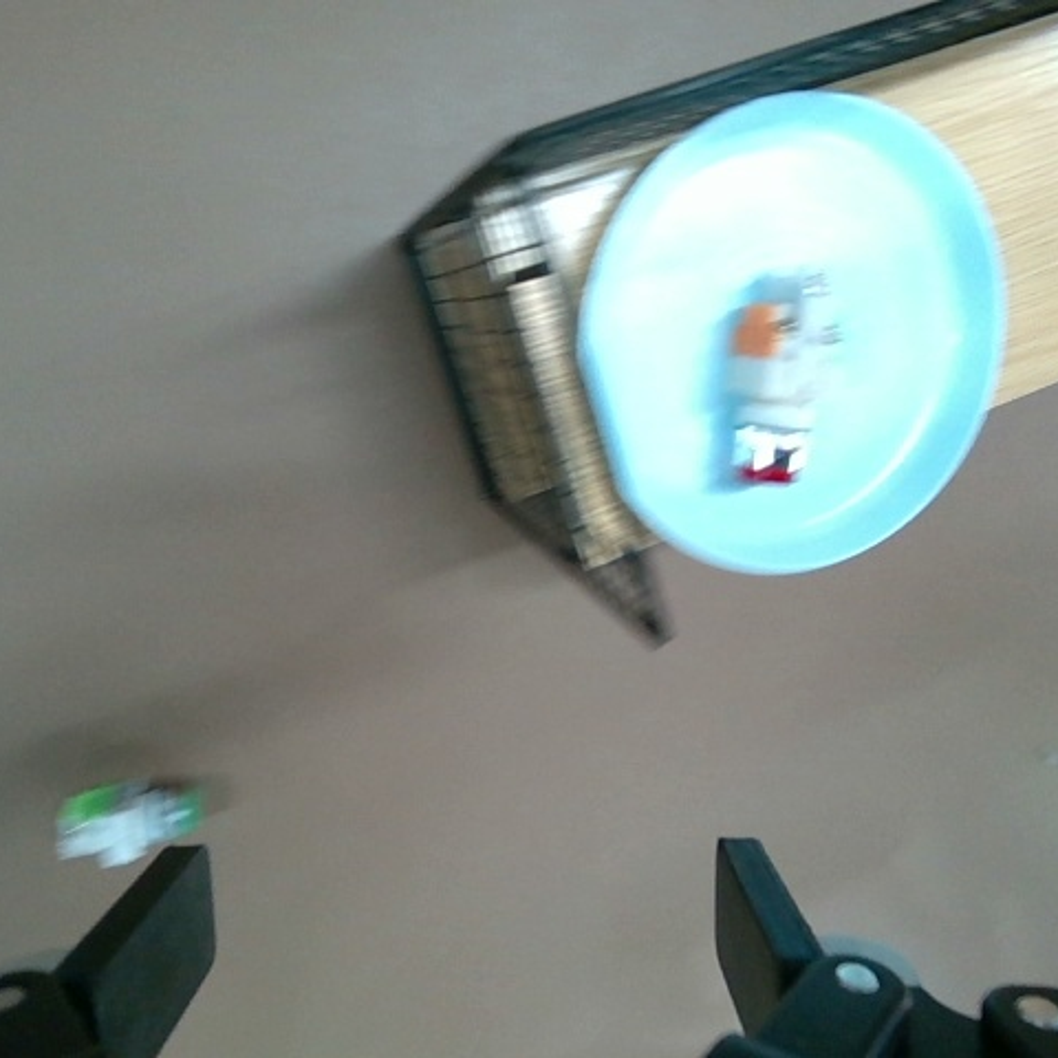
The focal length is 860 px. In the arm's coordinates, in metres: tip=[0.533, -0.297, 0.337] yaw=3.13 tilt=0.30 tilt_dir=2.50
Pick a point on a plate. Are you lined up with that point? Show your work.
Plate: at (803, 181)
Spot straight below the gripper: (358, 499)
Error right in the picture ≈ 0.173 m
Error up in the picture ≈ 0.149 m
Picture right, in the arm's axes = (cos(yaw), sin(yaw)) = (cos(3.13), sin(3.13)) = (-1.000, 0.012)
Picture up, in the arm's axes = (-sin(yaw), cos(yaw)) = (-0.012, -1.000)
Move = error right × picture right + error up × picture up = 0.173 × (-1.000, 0.012) + 0.149 × (-0.012, -1.000) = (-0.175, -0.147) m
Goal = tip + move = (0.533, -0.297) + (-0.175, -0.147) = (0.358, -0.444) m
Distance to move = √((-0.175)² + (-0.147)²) = 0.229 m
Lined up (within 0.02 m)? 0.229 ≥ 0.02, so no
